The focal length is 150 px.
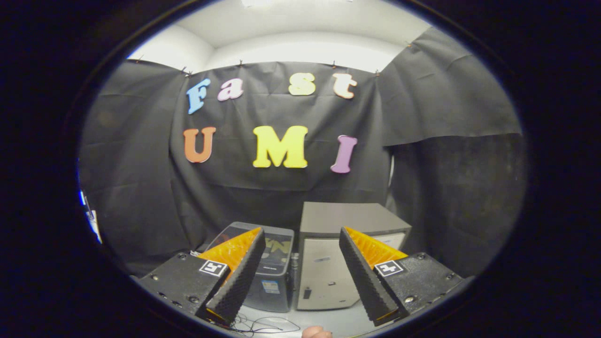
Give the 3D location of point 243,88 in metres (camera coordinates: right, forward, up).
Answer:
(-0.381, 0.743, 0.589)

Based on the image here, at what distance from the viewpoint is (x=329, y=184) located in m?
0.86

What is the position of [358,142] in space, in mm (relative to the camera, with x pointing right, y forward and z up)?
(320, 860, 197)

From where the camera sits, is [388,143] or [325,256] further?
[388,143]

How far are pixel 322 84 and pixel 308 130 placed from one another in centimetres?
37.3

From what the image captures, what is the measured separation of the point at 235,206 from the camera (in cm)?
83.0

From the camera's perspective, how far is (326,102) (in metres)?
0.80

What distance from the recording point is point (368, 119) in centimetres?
85.6

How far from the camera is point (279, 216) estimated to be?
85.8cm

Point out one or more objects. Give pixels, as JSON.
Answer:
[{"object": "washing machine", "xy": [270, 270]}]

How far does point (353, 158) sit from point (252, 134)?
599 millimetres

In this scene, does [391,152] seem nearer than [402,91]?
No

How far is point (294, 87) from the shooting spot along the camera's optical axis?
771mm

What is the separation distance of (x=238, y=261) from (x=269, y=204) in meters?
0.80

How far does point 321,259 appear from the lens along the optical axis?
1.275 ft

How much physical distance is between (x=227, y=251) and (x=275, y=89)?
3.071 feet

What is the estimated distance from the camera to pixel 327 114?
79.5 centimetres

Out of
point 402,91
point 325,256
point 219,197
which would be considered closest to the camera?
point 325,256
